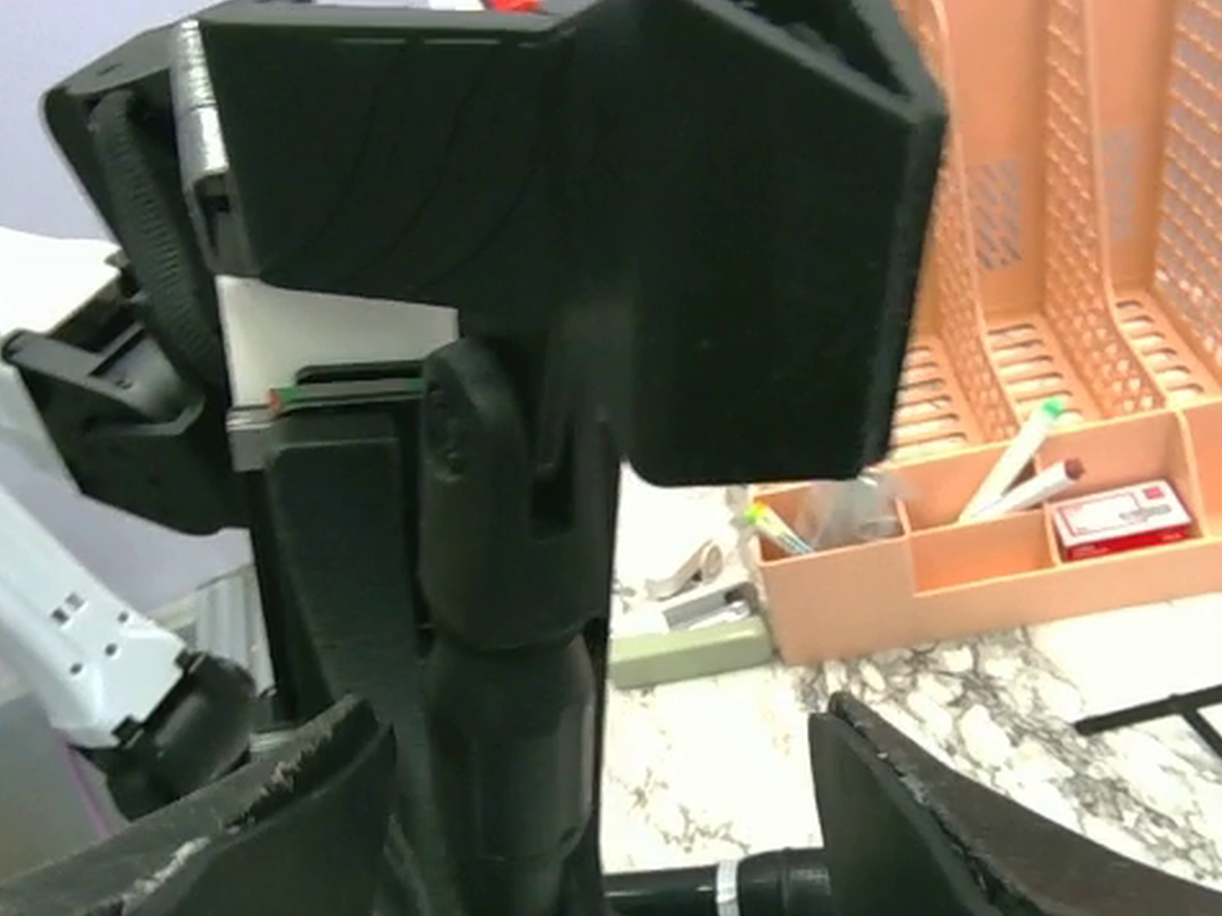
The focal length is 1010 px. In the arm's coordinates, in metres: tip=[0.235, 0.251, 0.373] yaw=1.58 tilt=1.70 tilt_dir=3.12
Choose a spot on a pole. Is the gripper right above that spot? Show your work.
Pole: pixel (505, 734)
Spot straight below the gripper: (598, 716)
Error right in the picture ≈ -0.011 m
Error up in the picture ≈ -0.008 m
Picture right, in the arm's axes = (cos(yaw), sin(yaw)) = (cos(1.58), sin(1.58)) = (-0.009, 1.000)
Picture up, in the arm's axes = (-sin(yaw), cos(yaw)) = (-1.000, -0.009)
Move = error right * picture right + error up * picture up = -0.011 * (-0.009, 1.000) + (-0.008) * (-1.000, -0.009) = (0.008, -0.011) m
Goal = tip + move = (0.235, 0.251) + (0.008, -0.011) = (0.243, 0.240) m
Distance to move = sqrt(0.008^2 + (-0.011)^2) = 0.014 m
Lined up (within 0.02 m)? 0.014 < 0.02, so yes
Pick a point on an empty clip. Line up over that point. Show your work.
Empty clip: pixel (683, 191)
Spot straight below the gripper: (598, 716)
Error right in the picture ≈ 0.029 m
Error up in the picture ≈ -0.021 m, after correcting for the viewing angle (in raw pixels, the point is above the landing spot)
Picture right, in the arm's axes = (cos(yaw), sin(yaw)) = (cos(1.58), sin(1.58)) = (-0.009, 1.000)
Picture up, in the arm's axes = (-sin(yaw), cos(yaw)) = (-1.000, -0.009)
Move = error right * picture right + error up * picture up = 0.029 * (-0.009, 1.000) + (-0.021) * (-1.000, -0.009) = (0.021, 0.029) m
Goal = tip + move = (0.235, 0.251) + (0.021, 0.029) = (0.256, 0.280) m
Distance to move = sqrt(0.021^2 + 0.029^2) = 0.036 m
Lined up before moving (within 0.02 m)? 0.036 >= 0.02, so no
